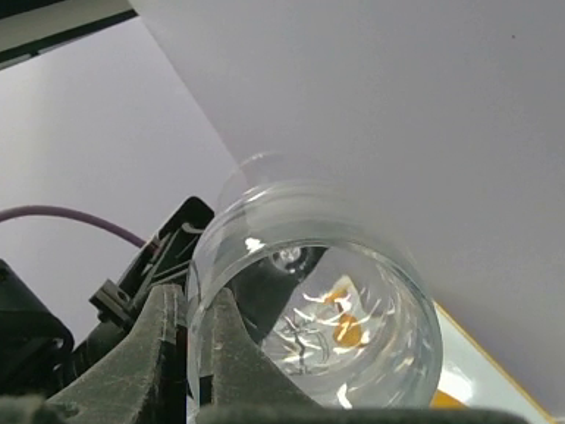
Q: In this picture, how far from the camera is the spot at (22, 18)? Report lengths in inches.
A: 109 in
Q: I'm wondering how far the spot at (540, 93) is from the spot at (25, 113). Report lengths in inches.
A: 30 in
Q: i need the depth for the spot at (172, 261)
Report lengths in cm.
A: 28 cm
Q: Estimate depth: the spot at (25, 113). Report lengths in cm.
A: 92 cm
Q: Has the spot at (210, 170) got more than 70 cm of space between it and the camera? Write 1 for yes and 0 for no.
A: 1
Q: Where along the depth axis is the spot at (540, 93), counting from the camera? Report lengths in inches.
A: 26 in
